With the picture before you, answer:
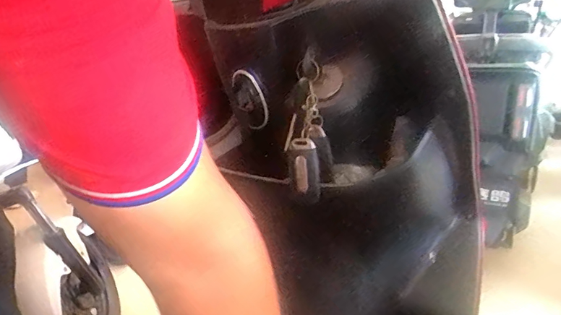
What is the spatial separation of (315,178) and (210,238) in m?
0.160

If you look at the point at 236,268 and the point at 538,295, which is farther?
the point at 538,295

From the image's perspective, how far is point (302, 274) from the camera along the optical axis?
19.70 inches

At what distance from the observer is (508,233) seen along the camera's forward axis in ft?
4.031

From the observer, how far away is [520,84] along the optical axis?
105.1cm

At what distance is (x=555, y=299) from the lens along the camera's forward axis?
1407mm

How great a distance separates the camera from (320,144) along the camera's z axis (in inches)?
15.70

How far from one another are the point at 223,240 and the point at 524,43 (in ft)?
3.409

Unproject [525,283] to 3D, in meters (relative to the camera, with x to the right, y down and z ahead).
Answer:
(0.892, 0.461, 1.536)

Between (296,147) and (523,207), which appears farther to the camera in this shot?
(523,207)

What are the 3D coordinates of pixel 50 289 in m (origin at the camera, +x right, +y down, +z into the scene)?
(-0.532, 0.304, 0.928)

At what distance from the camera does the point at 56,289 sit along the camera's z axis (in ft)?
3.075

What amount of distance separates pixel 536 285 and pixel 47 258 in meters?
1.575

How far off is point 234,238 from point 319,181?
146mm

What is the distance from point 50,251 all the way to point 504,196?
3.642ft

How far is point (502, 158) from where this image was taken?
42.62 inches

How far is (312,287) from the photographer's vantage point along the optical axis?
19.98 inches

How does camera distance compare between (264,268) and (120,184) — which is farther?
(264,268)

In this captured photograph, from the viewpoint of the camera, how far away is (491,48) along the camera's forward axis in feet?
3.862

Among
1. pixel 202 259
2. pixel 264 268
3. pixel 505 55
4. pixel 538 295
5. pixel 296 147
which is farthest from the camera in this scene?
pixel 538 295

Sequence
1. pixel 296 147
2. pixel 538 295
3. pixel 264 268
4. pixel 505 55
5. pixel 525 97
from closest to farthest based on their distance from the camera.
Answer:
pixel 264 268 → pixel 296 147 → pixel 525 97 → pixel 505 55 → pixel 538 295

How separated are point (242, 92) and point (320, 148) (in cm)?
10.2

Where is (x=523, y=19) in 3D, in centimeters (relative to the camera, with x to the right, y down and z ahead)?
(117.0, -66.6, 202.4)
